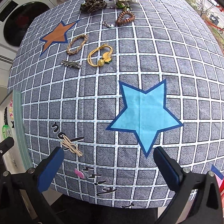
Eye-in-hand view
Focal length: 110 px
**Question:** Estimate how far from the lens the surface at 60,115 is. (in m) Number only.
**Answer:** 0.208

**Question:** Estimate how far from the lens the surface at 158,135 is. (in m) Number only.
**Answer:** 0.170

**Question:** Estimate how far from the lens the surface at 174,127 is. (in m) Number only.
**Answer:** 0.165

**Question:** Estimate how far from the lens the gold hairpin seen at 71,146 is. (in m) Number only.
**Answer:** 0.198

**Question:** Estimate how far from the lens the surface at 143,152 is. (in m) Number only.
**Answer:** 0.172

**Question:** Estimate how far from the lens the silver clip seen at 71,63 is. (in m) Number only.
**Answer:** 0.207

